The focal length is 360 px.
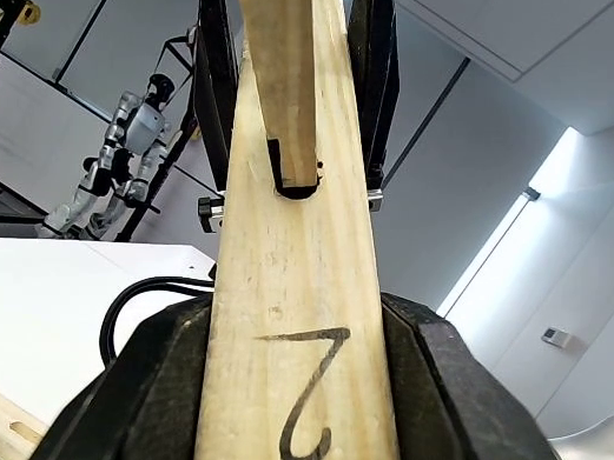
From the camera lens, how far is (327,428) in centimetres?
6.6

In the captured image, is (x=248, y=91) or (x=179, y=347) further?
(x=248, y=91)

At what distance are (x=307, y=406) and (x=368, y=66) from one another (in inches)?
4.49

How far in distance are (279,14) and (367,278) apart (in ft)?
0.185

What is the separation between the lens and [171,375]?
0.063m

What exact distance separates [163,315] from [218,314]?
0.012 m

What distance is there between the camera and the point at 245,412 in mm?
68

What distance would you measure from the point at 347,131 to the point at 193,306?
2.86 inches

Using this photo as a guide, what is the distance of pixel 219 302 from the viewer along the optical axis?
0.083 meters

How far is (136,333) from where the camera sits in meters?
0.069

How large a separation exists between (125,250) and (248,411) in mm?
932

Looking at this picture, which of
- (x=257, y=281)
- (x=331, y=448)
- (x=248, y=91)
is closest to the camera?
(x=331, y=448)

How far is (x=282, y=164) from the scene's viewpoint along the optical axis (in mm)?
95

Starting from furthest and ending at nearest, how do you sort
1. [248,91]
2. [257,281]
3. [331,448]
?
[248,91] > [257,281] > [331,448]

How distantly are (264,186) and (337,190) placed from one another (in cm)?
2.1

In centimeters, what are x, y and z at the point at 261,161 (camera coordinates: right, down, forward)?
(-1.4, -2.0, 10.9)

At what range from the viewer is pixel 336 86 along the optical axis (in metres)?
0.127

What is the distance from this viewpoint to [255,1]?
0.070 m

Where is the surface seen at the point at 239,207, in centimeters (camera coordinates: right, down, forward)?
(-1.9, -0.6, 10.0)

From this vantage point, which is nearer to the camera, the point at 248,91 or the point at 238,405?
the point at 238,405

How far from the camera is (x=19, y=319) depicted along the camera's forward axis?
442 millimetres

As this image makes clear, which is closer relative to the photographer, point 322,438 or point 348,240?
point 322,438

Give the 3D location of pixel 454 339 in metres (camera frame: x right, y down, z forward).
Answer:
(0.029, 0.022, 0.068)
